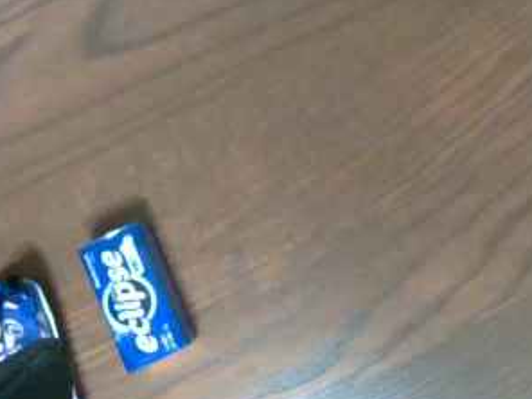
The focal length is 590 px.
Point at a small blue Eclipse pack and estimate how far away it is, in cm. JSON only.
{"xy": [123, 261], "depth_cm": 33.2}
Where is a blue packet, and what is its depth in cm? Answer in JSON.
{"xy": [24, 324], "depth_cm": 33.5}
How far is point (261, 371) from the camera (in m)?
0.34
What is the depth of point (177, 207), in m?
0.35
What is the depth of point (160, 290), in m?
0.33
